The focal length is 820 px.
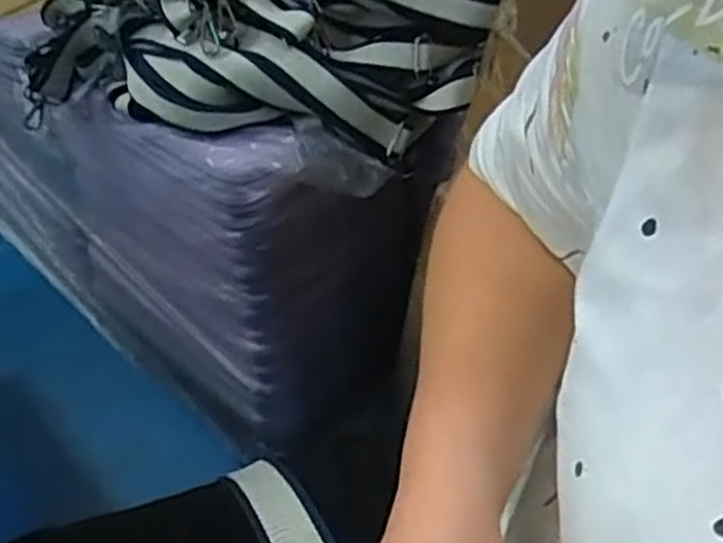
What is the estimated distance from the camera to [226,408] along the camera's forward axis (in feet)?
3.532

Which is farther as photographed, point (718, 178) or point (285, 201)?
point (285, 201)

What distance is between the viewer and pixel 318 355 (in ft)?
3.337

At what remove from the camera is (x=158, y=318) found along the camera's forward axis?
1.078m

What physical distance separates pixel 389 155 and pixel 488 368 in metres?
0.503

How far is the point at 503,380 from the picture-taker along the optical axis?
0.369m

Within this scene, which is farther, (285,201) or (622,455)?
(285,201)

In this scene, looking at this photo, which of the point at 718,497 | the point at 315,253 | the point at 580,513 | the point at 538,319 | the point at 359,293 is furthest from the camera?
the point at 359,293

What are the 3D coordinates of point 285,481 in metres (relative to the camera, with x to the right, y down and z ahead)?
(-0.049, 0.134, 0.532)

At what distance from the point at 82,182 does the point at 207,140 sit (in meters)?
0.282

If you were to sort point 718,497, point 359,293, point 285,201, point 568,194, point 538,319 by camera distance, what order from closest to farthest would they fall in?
point 718,497 → point 568,194 → point 538,319 → point 285,201 → point 359,293

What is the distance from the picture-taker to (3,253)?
1.513 metres

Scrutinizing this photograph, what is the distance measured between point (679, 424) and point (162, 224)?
0.755 m

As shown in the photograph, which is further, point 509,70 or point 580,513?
point 509,70

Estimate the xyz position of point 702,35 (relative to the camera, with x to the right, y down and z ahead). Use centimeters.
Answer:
(10.1, -7.0, 24.0)

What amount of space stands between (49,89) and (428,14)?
423mm

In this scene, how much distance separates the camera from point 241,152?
796 mm

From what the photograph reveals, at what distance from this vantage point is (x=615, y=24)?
0.284 metres

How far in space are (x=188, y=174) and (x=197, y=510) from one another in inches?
14.75

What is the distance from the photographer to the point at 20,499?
1.136 meters

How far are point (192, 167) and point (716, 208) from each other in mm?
638

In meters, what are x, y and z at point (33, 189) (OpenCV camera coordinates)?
(-0.464, -0.116, 1.147)

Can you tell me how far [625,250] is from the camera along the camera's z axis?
26.1 centimetres
